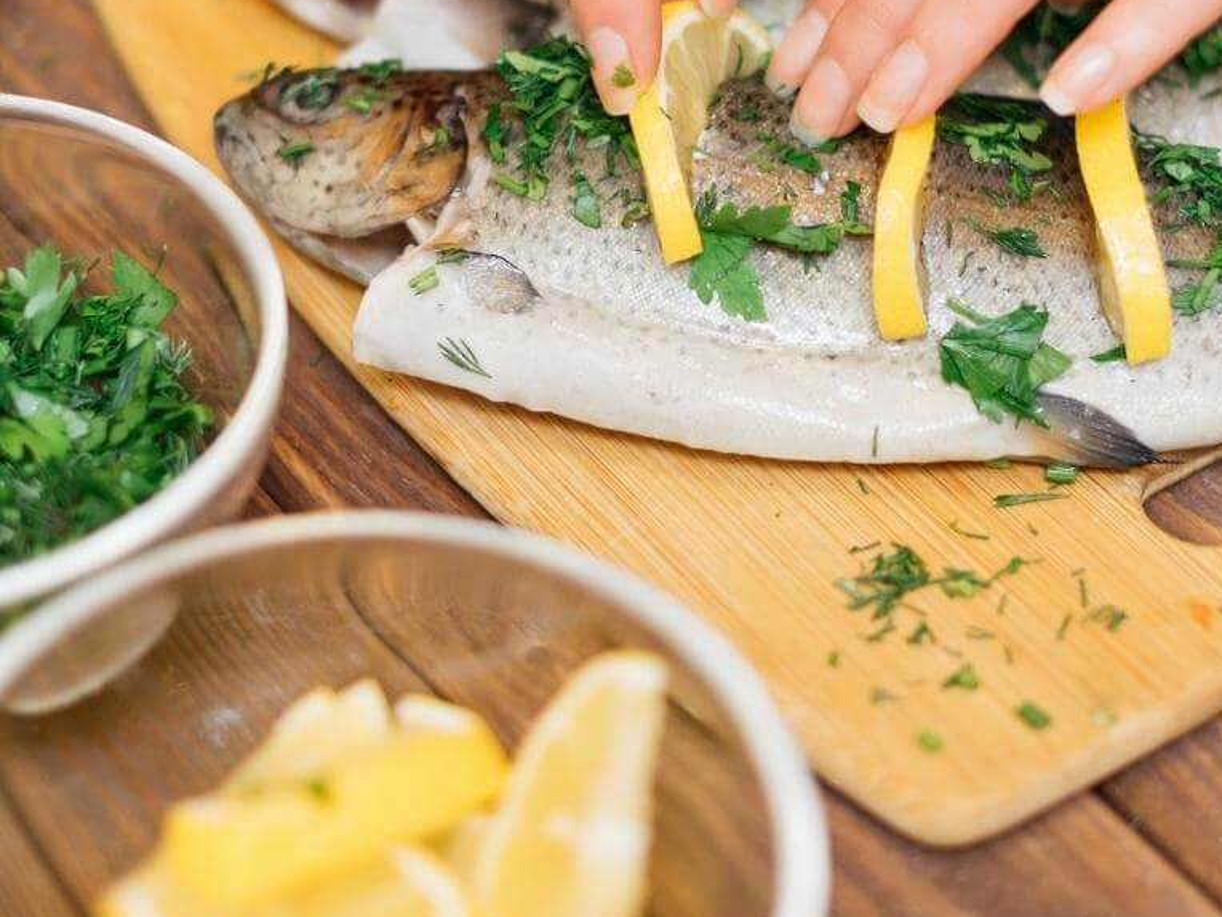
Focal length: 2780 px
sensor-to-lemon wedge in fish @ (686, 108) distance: 0.545 metres
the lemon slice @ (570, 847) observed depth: 0.405 metres
